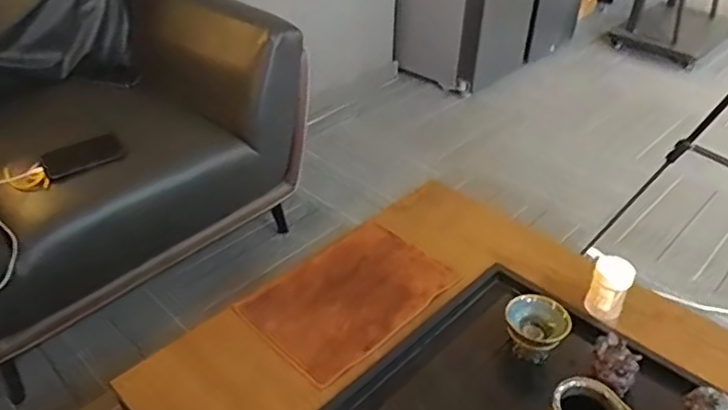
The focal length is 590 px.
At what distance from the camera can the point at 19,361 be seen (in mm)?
1231

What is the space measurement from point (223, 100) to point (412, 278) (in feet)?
3.236

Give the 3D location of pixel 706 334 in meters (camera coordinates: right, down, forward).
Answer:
(0.424, 0.160, 0.735)

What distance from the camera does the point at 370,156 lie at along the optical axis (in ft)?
6.691

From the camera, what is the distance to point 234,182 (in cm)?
143.7

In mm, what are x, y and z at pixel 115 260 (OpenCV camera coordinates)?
(-530, 118, 1264)

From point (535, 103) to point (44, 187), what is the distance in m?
1.823

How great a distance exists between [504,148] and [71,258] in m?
1.476

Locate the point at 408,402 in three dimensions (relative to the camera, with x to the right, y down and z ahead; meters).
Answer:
(0.050, 0.226, 0.678)

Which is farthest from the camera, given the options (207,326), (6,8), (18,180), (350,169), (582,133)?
(582,133)

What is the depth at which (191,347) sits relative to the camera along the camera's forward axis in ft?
2.340

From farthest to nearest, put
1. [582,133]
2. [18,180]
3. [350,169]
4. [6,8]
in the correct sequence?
[582,133] → [350,169] → [6,8] → [18,180]

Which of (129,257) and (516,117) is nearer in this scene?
(129,257)

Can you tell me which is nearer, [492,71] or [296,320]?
[296,320]

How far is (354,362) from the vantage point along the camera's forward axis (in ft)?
2.336

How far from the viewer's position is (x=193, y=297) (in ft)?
5.104

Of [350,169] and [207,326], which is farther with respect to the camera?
[350,169]

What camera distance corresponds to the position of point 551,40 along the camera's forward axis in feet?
8.916

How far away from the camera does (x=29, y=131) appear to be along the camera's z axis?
58.68 inches

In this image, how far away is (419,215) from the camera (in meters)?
0.942

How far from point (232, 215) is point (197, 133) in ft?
0.980

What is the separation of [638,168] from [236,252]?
1422 mm

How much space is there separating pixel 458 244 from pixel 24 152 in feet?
3.850
